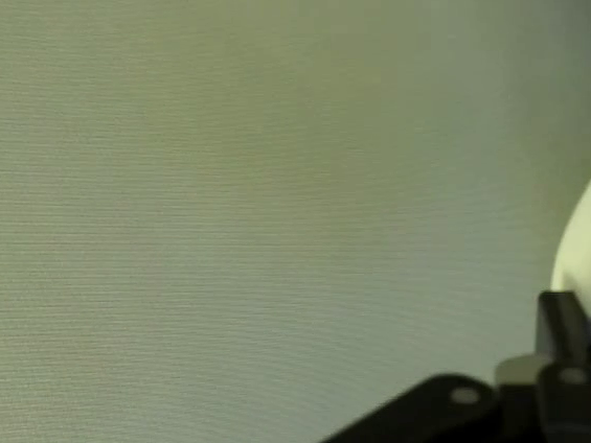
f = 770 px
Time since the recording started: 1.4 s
- Quick one: depth of the spot at pixel (217, 217)?
- Roughly 0.362 meters from the viewpoint.
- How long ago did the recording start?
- 1.4 s
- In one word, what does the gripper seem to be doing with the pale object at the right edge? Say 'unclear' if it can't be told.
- Unclear
- Length of the straight line joining the spot at pixel (217, 217) and the spot seen at (127, 248)?
- Estimated: 0.041 meters.
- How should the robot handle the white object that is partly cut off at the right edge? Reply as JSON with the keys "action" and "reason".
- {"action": "move the camera to see the whole object before gripping it", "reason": "only a small part of it is in view"}
- Report the depth value at the spot at pixel (158, 134).
- Approximately 0.350 meters.
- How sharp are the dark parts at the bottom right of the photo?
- Somewhat blurry
- Could you estimate how far the spot at pixel (14, 287) is from the camera?
- 0.329 meters from the camera.
